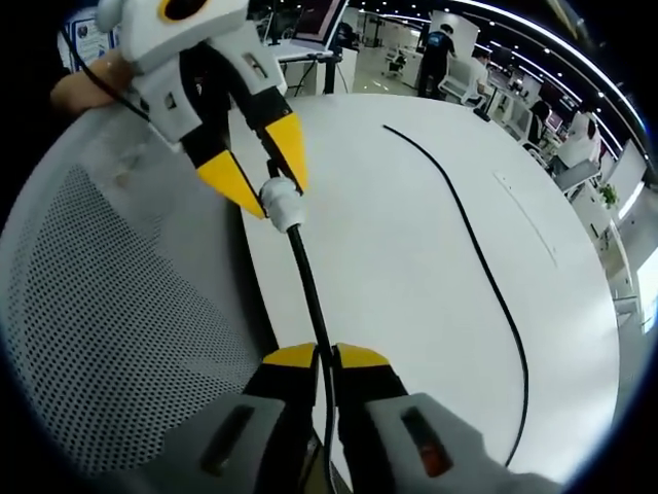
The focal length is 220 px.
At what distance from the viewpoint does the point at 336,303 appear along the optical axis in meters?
0.226

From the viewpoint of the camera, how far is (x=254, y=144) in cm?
36.7

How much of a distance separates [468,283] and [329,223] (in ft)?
0.678

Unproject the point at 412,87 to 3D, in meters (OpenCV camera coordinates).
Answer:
(1.478, -2.860, 2.857)

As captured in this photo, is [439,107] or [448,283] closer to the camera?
[448,283]

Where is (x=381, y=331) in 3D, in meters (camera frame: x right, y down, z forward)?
(0.055, 0.087, 0.213)

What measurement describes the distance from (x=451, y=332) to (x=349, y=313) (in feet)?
0.421

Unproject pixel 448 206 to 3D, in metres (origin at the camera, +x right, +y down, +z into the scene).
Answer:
(0.200, -0.072, 0.321)

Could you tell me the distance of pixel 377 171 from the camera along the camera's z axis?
34.6 centimetres

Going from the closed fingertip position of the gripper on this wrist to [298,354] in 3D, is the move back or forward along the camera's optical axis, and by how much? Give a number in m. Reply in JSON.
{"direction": "back", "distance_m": 0.033}

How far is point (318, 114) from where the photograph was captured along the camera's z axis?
450mm

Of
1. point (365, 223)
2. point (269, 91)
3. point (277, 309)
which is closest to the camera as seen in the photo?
point (269, 91)

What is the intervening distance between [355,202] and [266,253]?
0.467 feet

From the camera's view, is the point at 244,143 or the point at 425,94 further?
the point at 425,94

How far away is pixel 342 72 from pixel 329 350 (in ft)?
6.954

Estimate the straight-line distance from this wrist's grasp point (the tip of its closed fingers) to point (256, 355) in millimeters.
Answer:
110

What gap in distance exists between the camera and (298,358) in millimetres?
88

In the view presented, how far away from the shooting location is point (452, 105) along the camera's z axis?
68.9 centimetres

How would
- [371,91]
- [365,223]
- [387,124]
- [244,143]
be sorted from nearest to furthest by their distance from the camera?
[365,223]
[244,143]
[387,124]
[371,91]

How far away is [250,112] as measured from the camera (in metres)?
0.102

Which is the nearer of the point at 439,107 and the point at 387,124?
the point at 387,124

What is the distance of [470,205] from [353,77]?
76.08 inches

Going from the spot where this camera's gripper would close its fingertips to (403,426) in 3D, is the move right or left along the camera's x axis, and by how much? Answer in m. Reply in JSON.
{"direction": "right", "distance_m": 0.017}

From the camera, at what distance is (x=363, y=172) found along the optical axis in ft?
1.118

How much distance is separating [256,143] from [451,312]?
42.9cm

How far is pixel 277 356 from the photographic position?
0.088 meters

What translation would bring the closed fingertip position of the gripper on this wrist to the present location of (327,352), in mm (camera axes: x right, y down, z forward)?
(-5, -7, -18)
